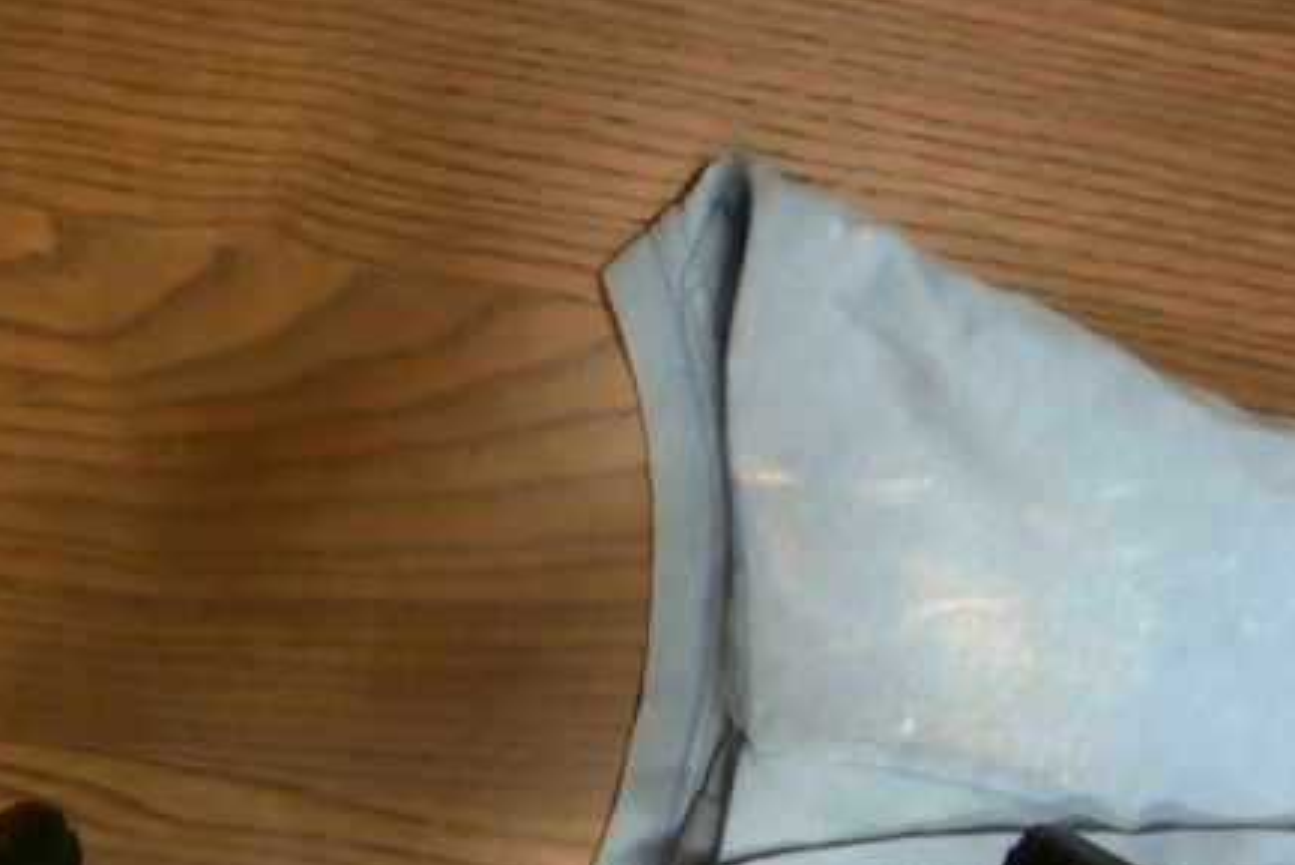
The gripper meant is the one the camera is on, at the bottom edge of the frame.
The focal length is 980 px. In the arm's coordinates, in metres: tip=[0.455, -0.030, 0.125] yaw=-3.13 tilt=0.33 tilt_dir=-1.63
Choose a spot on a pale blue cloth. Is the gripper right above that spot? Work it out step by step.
Pale blue cloth: at (1063, 594)
Spot straight below the gripper: (529, 591)
Error right in the picture ≈ 0.119 m
Error up in the picture ≈ 0.002 m
Picture right, in the arm's axes = (cos(yaw), sin(yaw)) = (cos(-3.13), sin(-3.13)) = (-1.000, -0.012)
Picture up, in the arm's axes = (-sin(yaw), cos(yaw)) = (0.012, -1.000)
Move = error right × picture right + error up × picture up = 0.119 × (-1.000, -0.012) + 0.002 × (0.012, -1.000) = (-0.119, -0.003) m
Target = tip + move = (0.455, -0.030) + (-0.119, -0.003) = (0.336, -0.033) m
Length of the move = √((-0.119)² + (-0.003)²) = 0.119 m
Lined up (within 0.02 m)? 0.119 ≥ 0.02, so no
